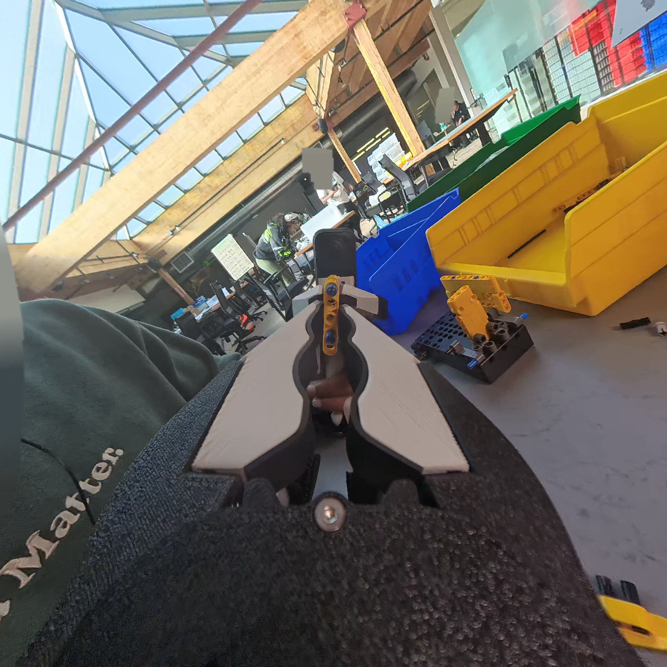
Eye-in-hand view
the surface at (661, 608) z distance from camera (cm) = 11.4
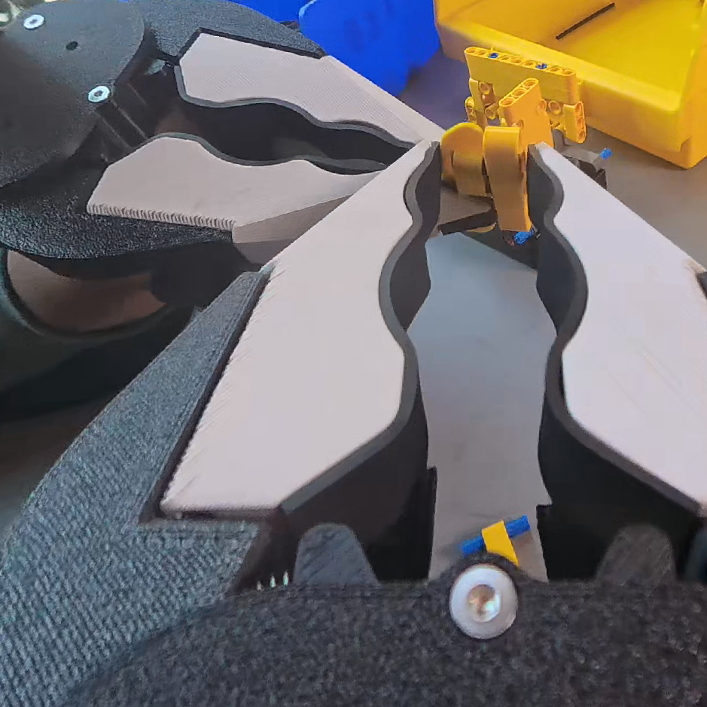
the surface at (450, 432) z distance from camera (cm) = 25.1
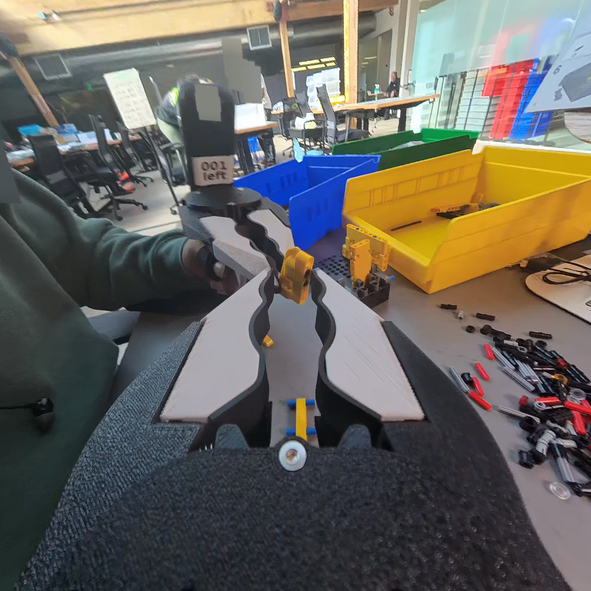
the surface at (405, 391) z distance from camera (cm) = 6.9
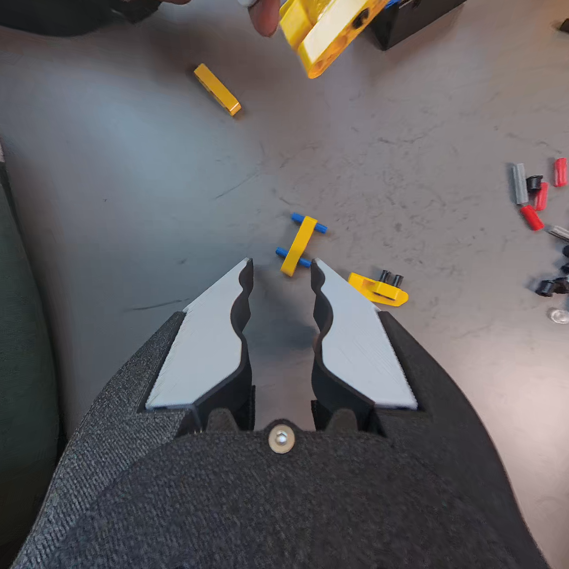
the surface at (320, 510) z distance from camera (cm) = 4.2
